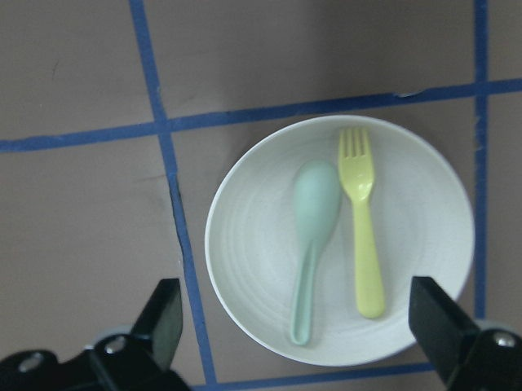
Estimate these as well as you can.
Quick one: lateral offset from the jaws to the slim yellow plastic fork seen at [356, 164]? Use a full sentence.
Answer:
The lateral move that lines the hand up with the slim yellow plastic fork seen at [356, 164] is 5.0 centimeters right.
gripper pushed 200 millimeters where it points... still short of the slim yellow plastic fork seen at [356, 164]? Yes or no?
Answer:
no
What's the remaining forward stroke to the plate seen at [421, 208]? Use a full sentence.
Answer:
The gripper's remaining advance to be level with the plate seen at [421, 208] is 15.1 centimeters.
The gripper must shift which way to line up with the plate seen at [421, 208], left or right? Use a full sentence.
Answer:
Compared with the jaws, the plate seen at [421, 208] is off to the right.
